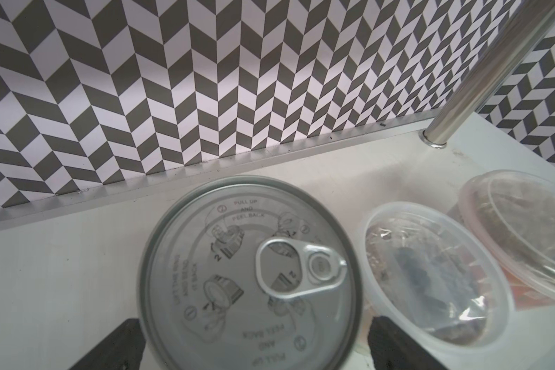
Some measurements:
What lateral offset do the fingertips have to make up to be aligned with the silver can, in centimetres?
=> right: 0.9 cm
